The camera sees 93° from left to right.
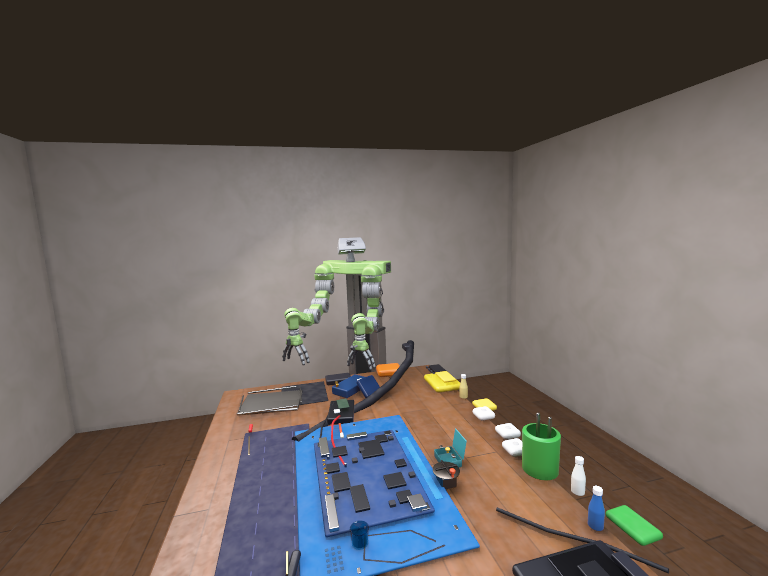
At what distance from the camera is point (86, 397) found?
3.281 meters

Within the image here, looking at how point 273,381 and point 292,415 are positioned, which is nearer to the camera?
point 292,415

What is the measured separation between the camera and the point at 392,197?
146.37 inches

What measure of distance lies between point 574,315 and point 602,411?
0.822 meters

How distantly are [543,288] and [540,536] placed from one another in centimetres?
287.4

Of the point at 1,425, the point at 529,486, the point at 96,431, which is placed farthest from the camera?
the point at 96,431

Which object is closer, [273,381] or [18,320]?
[18,320]

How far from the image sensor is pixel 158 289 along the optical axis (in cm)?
330.3

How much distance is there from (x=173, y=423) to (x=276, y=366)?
1035mm

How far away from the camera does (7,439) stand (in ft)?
8.323

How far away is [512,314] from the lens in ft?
13.823

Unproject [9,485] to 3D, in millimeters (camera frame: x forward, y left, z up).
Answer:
(2525, 2574, -1357)

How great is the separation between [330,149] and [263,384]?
2388 mm

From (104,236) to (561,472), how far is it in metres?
4.057

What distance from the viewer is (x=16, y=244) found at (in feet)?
9.036

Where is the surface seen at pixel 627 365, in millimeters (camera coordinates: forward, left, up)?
(2791, -1850, -589)

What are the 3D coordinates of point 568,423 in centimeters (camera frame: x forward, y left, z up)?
(318.1, -159.8, -117.3)

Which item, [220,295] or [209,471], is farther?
[220,295]

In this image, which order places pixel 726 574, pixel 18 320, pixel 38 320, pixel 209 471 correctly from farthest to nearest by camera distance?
pixel 38 320 → pixel 18 320 → pixel 726 574 → pixel 209 471

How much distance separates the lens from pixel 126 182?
312.7cm

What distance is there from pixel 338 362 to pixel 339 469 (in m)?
2.431

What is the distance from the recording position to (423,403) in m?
2.003

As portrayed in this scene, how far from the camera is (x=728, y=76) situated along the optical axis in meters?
2.036
